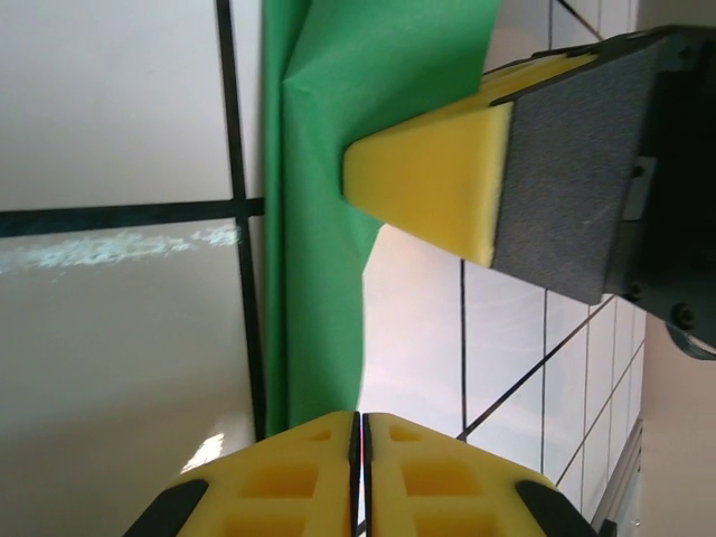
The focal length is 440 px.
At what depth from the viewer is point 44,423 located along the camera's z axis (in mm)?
71

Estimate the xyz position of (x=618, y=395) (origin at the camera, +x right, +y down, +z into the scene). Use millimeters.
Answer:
(270, 128, 451)

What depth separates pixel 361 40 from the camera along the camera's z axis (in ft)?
0.314

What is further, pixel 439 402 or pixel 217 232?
pixel 439 402

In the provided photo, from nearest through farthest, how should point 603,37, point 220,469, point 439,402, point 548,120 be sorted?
point 220,469
point 548,120
point 439,402
point 603,37

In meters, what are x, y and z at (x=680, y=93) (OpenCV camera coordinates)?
(0.074, -0.041, 0.100)

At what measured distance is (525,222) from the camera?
9.6cm

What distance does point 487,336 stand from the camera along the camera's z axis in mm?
197

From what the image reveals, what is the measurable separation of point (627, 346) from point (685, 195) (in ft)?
1.432

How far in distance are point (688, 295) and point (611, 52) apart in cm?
5.9

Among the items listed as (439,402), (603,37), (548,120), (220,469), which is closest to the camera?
(220,469)

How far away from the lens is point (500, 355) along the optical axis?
210mm

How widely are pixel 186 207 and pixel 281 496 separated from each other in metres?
0.055

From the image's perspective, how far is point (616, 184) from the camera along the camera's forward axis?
0.097 m

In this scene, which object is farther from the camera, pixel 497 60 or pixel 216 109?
pixel 497 60

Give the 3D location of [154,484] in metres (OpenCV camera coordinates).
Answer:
(-0.039, 0.042, 0.086)

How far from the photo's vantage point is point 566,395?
30.4 centimetres

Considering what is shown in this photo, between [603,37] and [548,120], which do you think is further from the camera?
[603,37]

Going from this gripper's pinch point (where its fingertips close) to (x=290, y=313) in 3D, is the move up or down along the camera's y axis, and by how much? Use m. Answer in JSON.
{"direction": "up", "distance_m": 0.024}

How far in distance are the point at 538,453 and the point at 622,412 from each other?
0.286 m

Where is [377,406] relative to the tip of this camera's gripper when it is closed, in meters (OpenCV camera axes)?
(0.005, 0.008, 0.045)

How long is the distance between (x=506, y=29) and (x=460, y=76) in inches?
4.35

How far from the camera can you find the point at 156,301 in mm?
83

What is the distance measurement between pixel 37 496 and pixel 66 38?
0.241 ft

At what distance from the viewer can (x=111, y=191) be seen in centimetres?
7.6

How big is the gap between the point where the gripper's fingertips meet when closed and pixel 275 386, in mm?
25

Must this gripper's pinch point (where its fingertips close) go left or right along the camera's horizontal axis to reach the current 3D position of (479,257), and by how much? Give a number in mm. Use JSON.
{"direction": "right", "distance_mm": 26}
